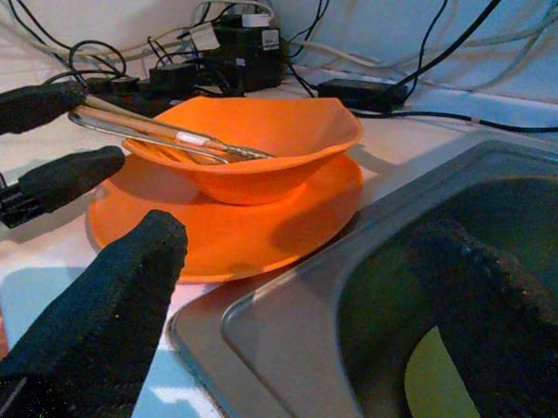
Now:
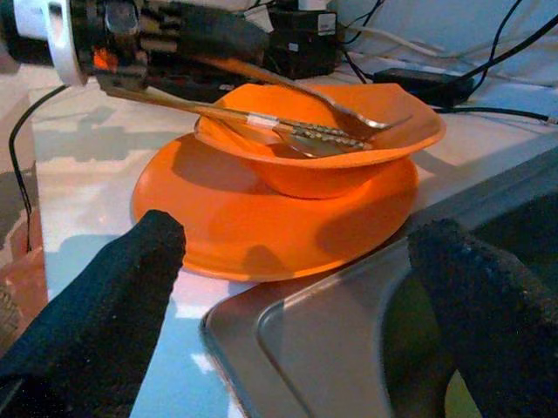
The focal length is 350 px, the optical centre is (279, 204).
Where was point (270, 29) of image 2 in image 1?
[216, 45]
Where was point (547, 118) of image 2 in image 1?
[471, 119]
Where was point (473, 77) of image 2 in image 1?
[406, 85]
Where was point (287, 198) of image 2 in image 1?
[242, 205]
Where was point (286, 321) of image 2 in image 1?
[248, 317]
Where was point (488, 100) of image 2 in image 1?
[421, 105]
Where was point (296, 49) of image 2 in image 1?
[243, 63]
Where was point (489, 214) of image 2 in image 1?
[426, 205]
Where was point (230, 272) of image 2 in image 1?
[192, 276]
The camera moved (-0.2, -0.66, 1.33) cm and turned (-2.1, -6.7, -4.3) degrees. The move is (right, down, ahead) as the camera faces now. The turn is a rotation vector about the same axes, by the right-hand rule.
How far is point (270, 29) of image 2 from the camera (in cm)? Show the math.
Match in image 1: (216, 45)
Lens distortion: small
Corrected for the turn = (216, 45) rotated by (2.1, 6.7, 4.3) degrees = (269, 29)
Parallax in x = 269 - 270 = -1 px, too small to triangulate
Depth by eye ≈ 63.5 cm
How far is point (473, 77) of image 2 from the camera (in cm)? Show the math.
Match in image 1: (406, 85)
Lens distortion: small
Corrected for the turn = (406, 85) rotated by (2.1, 6.7, 4.3) degrees = (467, 76)
Parallax in x = 467 - 473 = -6 px, too small to triangulate
Depth by eye ≈ 47.6 cm
